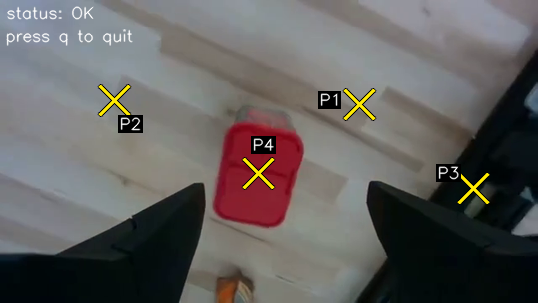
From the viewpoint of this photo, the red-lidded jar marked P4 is 16.7cm away.
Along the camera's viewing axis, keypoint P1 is 23.4cm out.
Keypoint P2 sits 23.8cm from the camera.
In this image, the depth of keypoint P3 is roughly 23.6cm.
